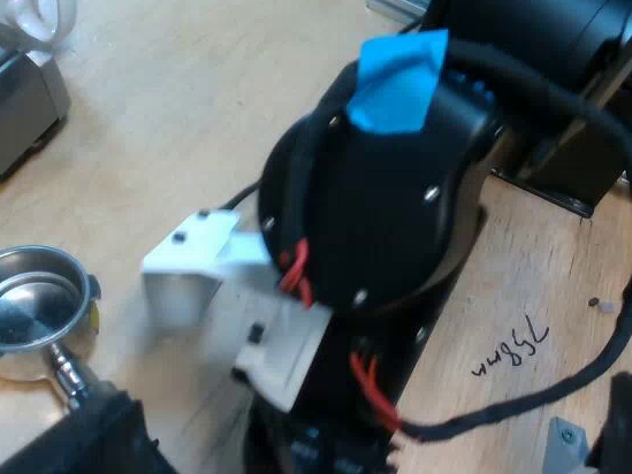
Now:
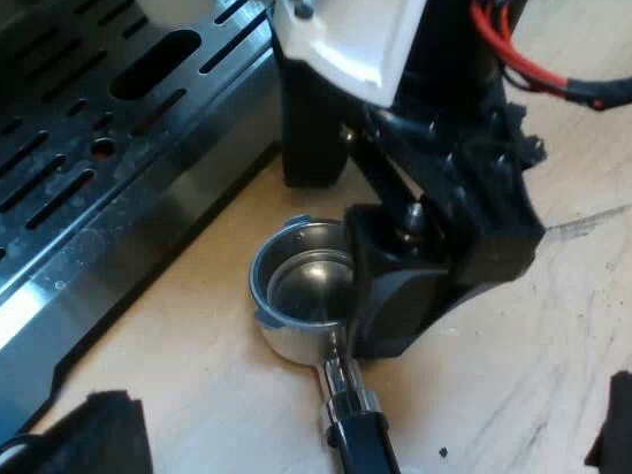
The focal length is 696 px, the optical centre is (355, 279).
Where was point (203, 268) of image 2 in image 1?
out of view
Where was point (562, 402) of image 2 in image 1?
hidden
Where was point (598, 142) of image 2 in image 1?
hidden
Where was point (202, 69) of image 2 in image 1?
out of view
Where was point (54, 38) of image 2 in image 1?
out of view
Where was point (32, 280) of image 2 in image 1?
out of view
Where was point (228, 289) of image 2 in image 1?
out of view
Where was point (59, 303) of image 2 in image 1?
out of view
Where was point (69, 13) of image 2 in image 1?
out of view
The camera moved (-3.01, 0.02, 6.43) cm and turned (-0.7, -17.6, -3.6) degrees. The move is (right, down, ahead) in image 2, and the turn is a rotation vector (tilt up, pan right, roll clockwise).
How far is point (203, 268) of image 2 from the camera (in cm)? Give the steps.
Same point in image 1: out of view, so can't triangulate
Depth: about 34.0 cm
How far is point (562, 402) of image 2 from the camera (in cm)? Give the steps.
Same point in image 1: hidden, so can't triangulate
Depth: about 30.6 cm
